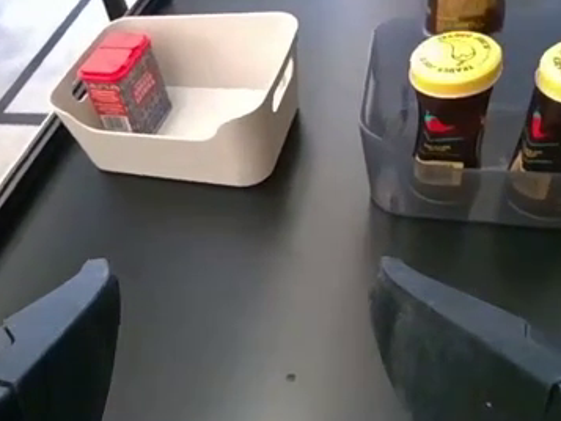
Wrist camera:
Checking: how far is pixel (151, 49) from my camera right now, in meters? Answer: I'd say 0.452 m.
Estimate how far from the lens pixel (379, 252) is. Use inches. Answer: I'd estimate 14.6 in.
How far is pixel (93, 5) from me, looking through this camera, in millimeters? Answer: It's roughly 2801 mm from the lens.
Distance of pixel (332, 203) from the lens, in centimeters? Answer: Its depth is about 40.6 cm.
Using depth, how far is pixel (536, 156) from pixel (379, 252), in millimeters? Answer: About 112 mm, straight-line.
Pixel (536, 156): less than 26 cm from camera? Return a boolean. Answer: false
